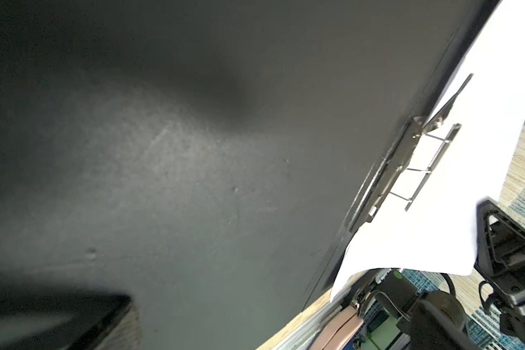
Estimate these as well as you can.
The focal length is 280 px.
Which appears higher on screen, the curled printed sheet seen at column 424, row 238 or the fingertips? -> The curled printed sheet seen at column 424, row 238.
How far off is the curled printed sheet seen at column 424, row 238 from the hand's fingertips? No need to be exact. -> 27 cm.
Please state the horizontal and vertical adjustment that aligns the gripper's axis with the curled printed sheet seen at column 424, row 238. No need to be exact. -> Right by 16 cm / down by 12 cm.
